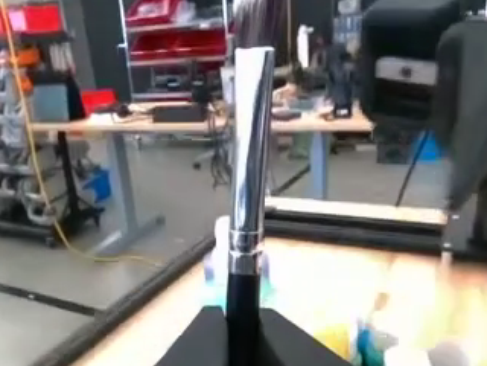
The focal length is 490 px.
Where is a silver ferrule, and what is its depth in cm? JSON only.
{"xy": [254, 58], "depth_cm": 8.9}
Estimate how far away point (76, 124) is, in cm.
253.3
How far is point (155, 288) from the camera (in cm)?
62.7
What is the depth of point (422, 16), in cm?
21.6
